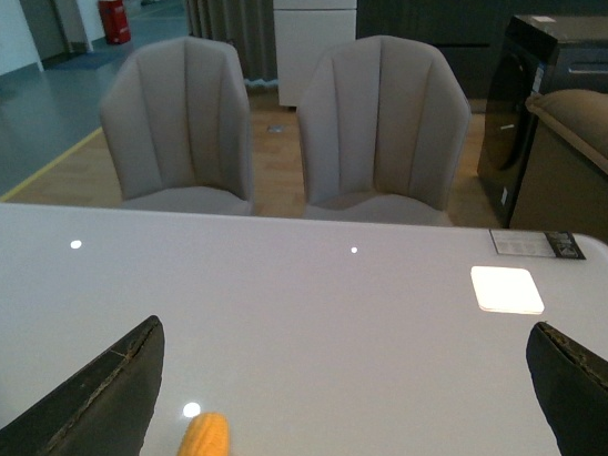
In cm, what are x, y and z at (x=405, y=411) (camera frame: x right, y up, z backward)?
(11.0, -19.8, -47.2)

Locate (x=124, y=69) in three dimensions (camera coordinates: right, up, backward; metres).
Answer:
(-0.520, 0.460, -1.288)

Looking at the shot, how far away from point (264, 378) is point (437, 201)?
3.099ft

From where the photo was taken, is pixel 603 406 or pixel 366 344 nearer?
pixel 603 406

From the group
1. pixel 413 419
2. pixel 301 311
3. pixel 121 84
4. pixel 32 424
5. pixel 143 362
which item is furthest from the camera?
pixel 121 84

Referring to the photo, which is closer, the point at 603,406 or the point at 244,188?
the point at 603,406

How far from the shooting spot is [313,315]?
23.76 inches

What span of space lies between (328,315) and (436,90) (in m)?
0.78

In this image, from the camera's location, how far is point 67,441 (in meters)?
0.07

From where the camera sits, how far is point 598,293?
635mm

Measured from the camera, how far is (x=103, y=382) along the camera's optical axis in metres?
0.08

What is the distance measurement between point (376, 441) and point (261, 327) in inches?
8.31

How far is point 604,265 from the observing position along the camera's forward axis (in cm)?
69.0

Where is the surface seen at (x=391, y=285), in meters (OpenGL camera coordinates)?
(0.130, -0.086, -0.657)

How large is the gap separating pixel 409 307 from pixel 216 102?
934mm

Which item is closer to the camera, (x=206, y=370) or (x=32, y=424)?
(x=32, y=424)

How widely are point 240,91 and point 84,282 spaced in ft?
2.52

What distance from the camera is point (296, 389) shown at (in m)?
0.50

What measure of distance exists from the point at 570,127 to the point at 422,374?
128.0 centimetres

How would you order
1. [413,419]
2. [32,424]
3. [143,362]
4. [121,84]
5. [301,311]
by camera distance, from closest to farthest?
[32,424] < [143,362] < [413,419] < [301,311] < [121,84]

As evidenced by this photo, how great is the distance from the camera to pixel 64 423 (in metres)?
0.07

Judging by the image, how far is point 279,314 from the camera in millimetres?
607

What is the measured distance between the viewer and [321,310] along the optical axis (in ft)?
2.02
